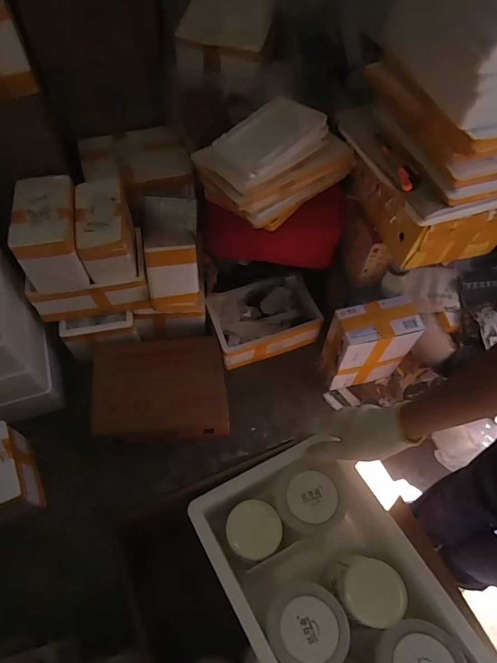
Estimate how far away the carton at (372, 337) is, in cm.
112.7
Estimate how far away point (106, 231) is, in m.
0.984
